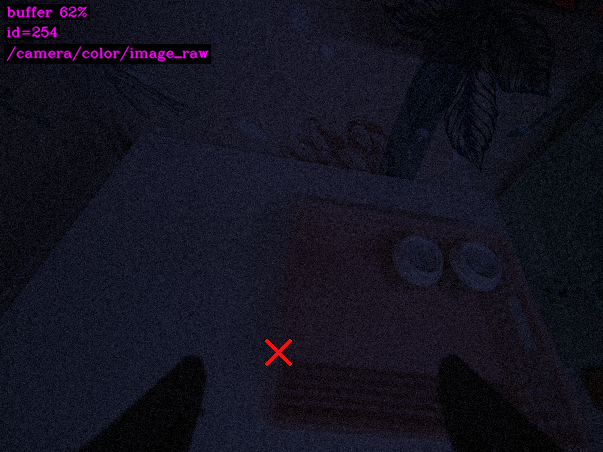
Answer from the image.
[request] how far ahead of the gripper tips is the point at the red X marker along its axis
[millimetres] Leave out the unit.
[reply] 113
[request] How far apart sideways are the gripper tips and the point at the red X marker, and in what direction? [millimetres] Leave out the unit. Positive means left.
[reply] 45
